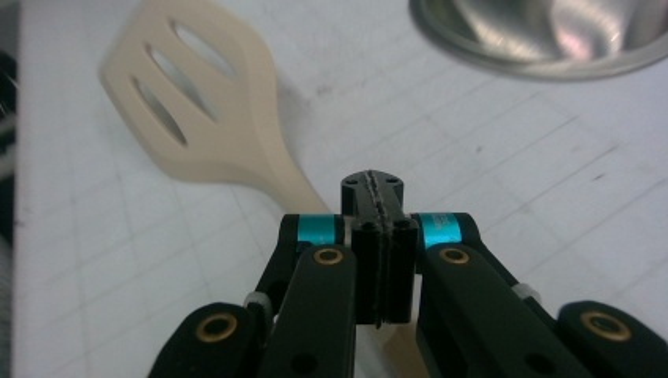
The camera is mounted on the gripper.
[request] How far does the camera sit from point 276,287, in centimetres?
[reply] 6.9 cm
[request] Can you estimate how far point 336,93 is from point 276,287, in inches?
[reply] 5.1 in
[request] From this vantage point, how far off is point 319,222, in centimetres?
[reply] 7.6 cm
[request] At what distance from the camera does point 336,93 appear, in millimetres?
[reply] 176 mm
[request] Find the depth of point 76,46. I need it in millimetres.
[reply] 250 mm
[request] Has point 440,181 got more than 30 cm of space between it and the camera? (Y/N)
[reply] N
